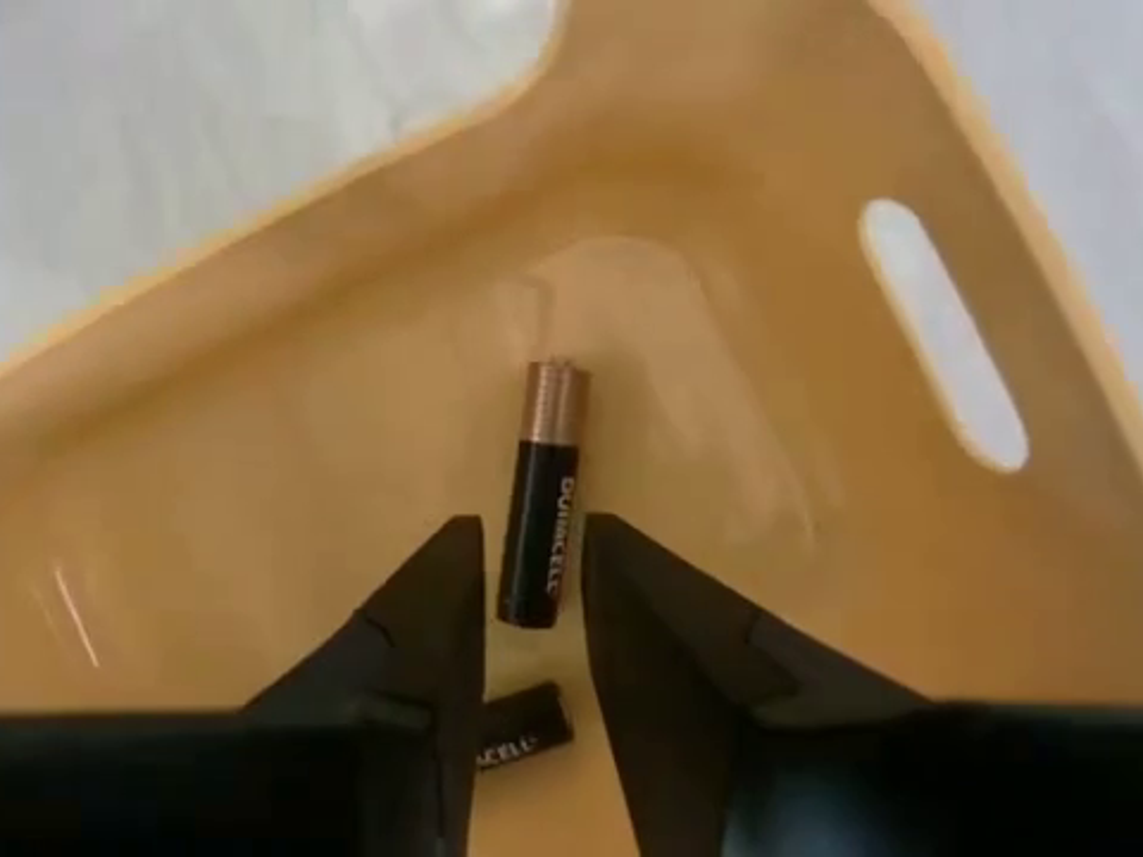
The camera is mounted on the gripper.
Input: Need the dark cylindrical battery near (539, 536)'s length. [centimetres] Round it. Number only.
Output: 4
Input: What's the camera's distance to the dark cylindrical battery near (539, 536)? [centimetres] Round it. Number only.
Output: 12
